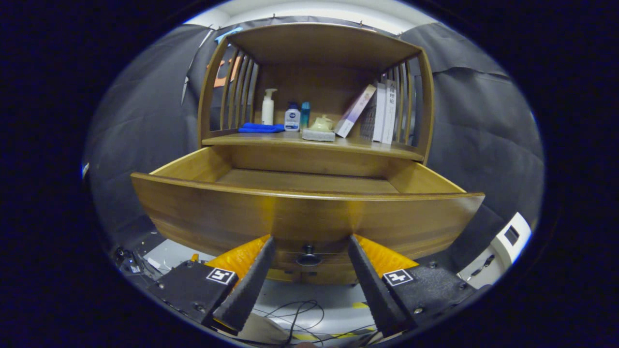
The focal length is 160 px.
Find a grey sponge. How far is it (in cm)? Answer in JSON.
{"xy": [316, 136], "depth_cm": 33.0}
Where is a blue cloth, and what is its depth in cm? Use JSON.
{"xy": [250, 127], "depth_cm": 48.1}
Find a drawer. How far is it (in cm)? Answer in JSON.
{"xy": [237, 192], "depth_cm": 12.5}
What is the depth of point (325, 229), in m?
0.140
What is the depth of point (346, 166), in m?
0.449
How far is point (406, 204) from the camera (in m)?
0.133
